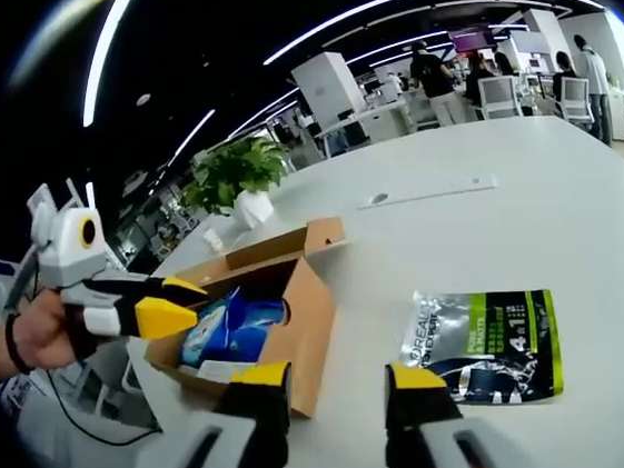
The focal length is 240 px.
The distance between the lens and the point at (319,80) is 4657 mm.
Of the box located at (312,314) and the pouch located at (489,348), the one nearer the lens is the pouch.
The camera sees the point at (488,384) at a depth of 118 mm.
The real-world distance between the pouch located at (489,348) and the point at (353,142) is approximately 4589 mm.
Looking through the camera, the point at (364,351) is about 219 mm away.
The front-to-back separation from the point at (201,336) back to the point at (496,109) is 1323 mm.
